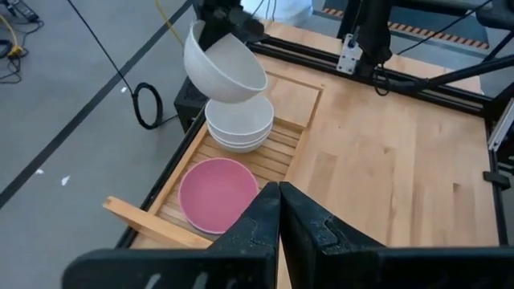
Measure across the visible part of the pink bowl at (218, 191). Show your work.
True size ≈ 14.9 cm
Opposite edges: (188, 220), (242, 165)
Size in the image = √((242 − 188)² + (220 − 165)²) = 77 px
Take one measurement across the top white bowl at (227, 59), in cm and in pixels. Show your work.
True size ≈ 13.0 cm
Opposite edges: (188, 34), (251, 96)
Size in the image = √((251 − 188)² + (96 − 34)²) = 88 px
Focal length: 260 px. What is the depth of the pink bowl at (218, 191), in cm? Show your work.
Distance from the camera = focal length × true size ÷ size in the image = 260 × 14.9 ÷ 77 = 50.3 cm
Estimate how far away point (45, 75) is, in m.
1.85
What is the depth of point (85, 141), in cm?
158.5
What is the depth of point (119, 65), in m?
1.95
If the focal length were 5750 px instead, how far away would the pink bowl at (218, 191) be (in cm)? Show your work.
Distance from the camera = focal length × true size ÷ size in the image = 5750 × 14.9 ÷ 77 = 1112.7 cm
